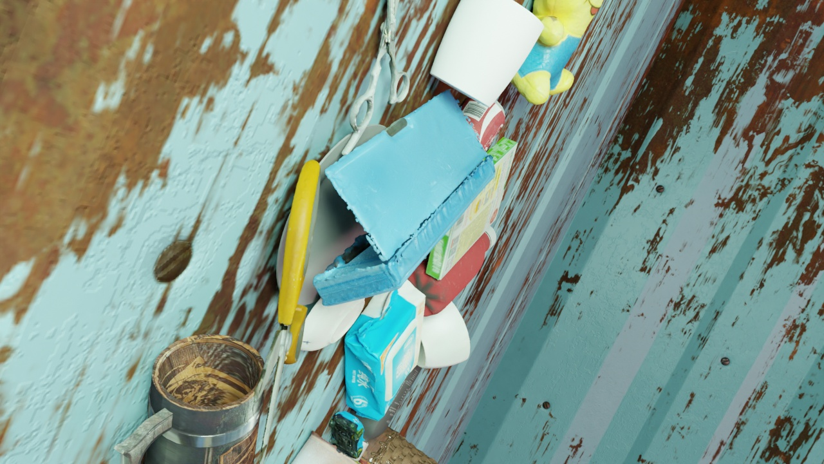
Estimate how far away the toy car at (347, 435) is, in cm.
83.9
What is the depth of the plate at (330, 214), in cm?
53.5
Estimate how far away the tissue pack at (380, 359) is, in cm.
77.2
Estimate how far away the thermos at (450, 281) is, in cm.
86.9
